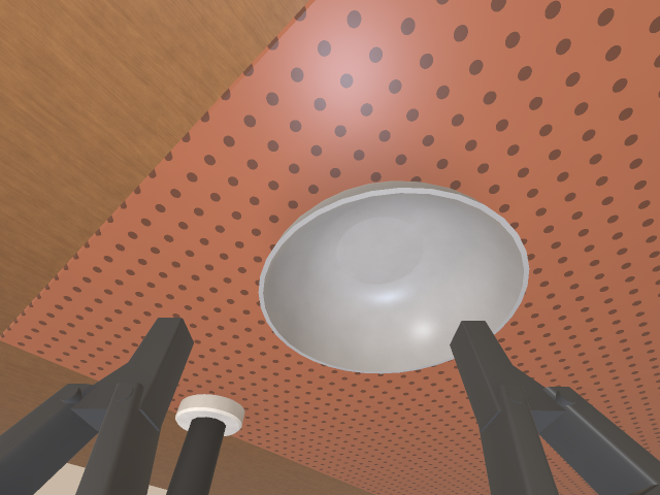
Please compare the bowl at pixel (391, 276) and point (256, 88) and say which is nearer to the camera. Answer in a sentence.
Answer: Between the bowl at pixel (391, 276) and point (256, 88), the one closer to the camera is point (256, 88).
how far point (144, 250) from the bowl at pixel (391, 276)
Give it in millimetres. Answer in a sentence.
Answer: Between point (144, 250) and the bowl at pixel (391, 276), the distance is 209 millimetres.
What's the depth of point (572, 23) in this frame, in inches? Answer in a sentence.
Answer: Seen from the camera, point (572, 23) lies at a depth of 6.2 inches.
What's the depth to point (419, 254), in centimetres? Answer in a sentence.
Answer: Relative to the camera, point (419, 254) sits at a depth of 24.7 centimetres.
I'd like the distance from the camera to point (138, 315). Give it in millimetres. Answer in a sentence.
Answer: Relative to the camera, point (138, 315) sits at a depth of 306 millimetres.
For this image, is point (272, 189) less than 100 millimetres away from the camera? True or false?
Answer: false
